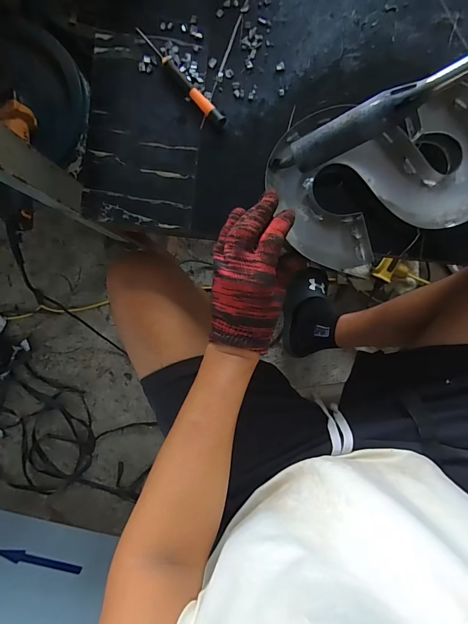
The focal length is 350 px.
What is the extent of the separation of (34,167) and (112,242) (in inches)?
20.35

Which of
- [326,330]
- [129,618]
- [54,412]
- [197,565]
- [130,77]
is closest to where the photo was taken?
[129,618]

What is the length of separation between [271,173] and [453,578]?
1.304ft

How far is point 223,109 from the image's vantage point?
399 mm

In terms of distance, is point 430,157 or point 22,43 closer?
point 430,157

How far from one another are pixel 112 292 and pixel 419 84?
39.6 cm

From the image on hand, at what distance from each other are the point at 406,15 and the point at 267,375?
50.2cm

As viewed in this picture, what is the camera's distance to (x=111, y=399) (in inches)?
39.04

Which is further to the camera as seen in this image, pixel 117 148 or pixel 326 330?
pixel 326 330

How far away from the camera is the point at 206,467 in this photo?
35.6 cm

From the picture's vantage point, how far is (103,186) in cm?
40.2

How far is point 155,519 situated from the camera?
32.7 cm

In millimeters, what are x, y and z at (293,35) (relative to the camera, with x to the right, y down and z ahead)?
(67, -310, 397)

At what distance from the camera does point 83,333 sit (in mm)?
996

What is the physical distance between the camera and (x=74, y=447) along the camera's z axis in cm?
100.1

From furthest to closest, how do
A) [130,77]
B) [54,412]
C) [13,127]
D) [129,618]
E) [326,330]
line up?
[54,412] > [326,330] > [13,127] > [130,77] > [129,618]

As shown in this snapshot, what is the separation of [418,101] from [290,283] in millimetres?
638

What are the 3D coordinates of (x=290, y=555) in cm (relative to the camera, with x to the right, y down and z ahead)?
(4.8, 20.7, 30.0)

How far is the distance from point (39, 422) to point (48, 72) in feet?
2.780

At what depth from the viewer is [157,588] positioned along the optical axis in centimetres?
29.0

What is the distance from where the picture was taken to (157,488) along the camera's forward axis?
0.347 meters

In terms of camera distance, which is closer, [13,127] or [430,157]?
[430,157]

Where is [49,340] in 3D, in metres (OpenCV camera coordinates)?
(-0.515, 0.080, 0.989)
